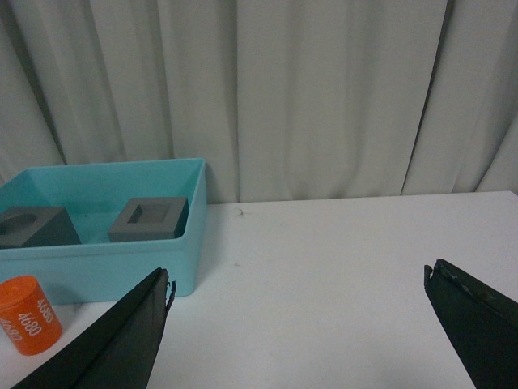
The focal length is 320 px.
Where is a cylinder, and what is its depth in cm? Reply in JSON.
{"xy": [29, 322], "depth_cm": 34.2}
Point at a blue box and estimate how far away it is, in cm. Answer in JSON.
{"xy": [94, 271], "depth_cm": 39.0}
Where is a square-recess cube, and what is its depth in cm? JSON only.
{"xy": [146, 218], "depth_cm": 46.5}
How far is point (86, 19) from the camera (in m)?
0.459
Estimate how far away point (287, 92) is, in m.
0.513
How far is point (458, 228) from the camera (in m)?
0.550
